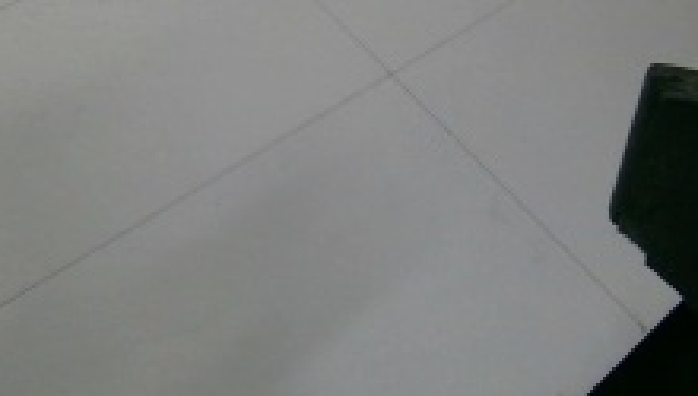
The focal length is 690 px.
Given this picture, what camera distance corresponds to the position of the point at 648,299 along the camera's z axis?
21.9 centimetres

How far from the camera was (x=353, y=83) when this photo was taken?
0.231 m

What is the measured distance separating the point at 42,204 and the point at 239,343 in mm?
68

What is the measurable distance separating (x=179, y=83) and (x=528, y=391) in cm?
13.5

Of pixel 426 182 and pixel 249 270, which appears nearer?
pixel 249 270

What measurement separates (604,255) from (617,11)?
107 mm

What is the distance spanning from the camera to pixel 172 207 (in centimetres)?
19.5

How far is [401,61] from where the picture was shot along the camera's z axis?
241 mm

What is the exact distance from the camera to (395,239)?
0.681 feet

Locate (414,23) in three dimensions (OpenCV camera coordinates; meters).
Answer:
(0.023, -0.063, 0.251)

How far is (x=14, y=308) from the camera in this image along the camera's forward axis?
0.170m

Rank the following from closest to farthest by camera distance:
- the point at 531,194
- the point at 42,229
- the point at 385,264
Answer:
the point at 42,229
the point at 385,264
the point at 531,194

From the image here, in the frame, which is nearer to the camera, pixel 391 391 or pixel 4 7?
pixel 391 391

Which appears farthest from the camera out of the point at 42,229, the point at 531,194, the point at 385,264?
the point at 531,194

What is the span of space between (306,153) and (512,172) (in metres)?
0.066

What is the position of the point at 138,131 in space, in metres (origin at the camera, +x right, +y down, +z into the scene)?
(-0.065, -0.020, 0.203)

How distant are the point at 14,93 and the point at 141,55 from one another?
1.67 inches

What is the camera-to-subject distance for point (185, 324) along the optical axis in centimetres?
18.0

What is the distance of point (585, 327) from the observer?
0.209 m

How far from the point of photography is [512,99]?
244 mm

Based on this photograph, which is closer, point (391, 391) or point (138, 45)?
point (391, 391)

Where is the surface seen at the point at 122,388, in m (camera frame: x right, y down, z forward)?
(-0.057, 0.048, 0.168)

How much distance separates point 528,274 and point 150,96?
12.6 centimetres
